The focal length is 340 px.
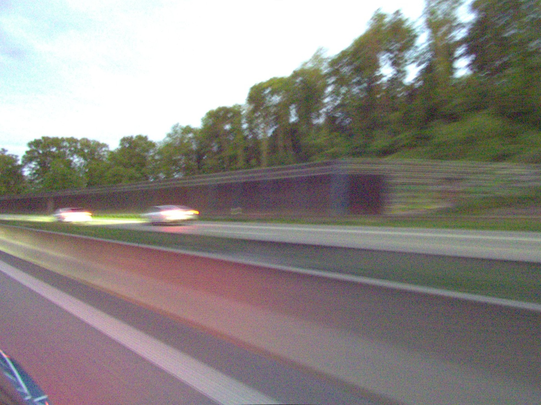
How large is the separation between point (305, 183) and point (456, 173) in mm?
11883

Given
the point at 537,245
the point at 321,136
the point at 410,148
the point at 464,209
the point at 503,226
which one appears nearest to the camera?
the point at 537,245

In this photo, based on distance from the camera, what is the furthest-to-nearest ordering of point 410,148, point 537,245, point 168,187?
1. point 410,148
2. point 168,187
3. point 537,245

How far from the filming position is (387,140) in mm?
51220

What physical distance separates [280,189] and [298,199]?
87.7 inches

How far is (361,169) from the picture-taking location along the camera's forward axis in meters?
25.8

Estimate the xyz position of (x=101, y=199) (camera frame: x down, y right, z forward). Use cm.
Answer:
(-41, -2746, 5603)

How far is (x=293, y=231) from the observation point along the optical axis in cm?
1970

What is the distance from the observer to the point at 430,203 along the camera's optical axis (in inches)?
1021

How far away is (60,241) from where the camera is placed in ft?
26.3

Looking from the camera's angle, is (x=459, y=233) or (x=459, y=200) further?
(x=459, y=200)

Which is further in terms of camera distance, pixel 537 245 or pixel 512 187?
pixel 512 187

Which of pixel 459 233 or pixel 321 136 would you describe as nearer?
pixel 459 233

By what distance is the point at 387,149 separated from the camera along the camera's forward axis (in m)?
51.0

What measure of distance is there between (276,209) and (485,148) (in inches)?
907

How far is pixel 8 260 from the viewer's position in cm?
977

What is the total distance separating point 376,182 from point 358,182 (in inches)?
56.8

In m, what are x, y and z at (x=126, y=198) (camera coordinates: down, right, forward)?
(-0.56, -21.07, 50.35)

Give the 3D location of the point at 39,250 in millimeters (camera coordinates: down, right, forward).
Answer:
(1233, -6020, 8999)

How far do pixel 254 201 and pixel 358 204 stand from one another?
1051 cm

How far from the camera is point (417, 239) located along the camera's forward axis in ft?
44.1

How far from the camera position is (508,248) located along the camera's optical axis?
10.4 metres

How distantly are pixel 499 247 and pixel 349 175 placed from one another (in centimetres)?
1540
